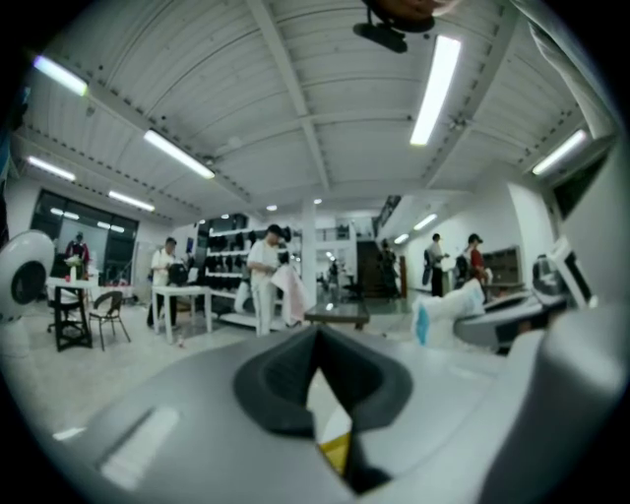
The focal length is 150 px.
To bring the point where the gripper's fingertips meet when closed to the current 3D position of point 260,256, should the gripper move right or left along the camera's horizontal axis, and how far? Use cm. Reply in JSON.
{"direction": "left", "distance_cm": 63.4}

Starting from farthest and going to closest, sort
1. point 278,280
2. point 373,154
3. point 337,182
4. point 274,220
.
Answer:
point 274,220 > point 337,182 > point 373,154 > point 278,280

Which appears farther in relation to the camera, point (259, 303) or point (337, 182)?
point (337, 182)

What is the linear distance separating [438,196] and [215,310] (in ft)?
17.458

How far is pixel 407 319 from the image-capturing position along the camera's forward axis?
7.535ft

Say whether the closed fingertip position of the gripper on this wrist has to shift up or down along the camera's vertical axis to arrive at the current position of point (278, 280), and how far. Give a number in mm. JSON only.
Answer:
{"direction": "down", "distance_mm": 264}

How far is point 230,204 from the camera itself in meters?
3.468

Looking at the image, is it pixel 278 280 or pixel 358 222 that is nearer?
pixel 278 280

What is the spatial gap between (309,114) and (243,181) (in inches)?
76.43

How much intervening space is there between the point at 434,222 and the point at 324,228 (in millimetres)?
5995

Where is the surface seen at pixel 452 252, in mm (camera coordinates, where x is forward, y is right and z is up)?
(3186, 3711, -33)

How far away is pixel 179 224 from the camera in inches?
155.79

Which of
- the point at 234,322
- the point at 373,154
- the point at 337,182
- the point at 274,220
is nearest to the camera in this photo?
the point at 373,154

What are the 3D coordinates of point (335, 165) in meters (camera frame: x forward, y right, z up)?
(2.377, 0.341, 1.503)

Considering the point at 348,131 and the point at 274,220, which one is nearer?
the point at 348,131

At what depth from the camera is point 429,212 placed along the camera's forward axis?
12.772ft

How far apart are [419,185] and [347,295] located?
3460mm

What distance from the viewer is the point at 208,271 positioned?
8.864 ft

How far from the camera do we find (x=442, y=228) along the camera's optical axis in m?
3.697

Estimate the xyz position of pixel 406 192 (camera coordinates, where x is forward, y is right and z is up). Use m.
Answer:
(2.603, 1.820, 1.190)

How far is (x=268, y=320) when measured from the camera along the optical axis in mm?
1628

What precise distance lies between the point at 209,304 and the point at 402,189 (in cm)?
424.5

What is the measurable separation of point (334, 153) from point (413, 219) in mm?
3863

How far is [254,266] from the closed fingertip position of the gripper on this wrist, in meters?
1.619

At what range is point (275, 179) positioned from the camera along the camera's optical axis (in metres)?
2.722

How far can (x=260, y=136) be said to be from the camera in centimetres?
163.2

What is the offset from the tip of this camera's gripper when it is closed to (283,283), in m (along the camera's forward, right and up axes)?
(1.465, -0.355, -0.294)
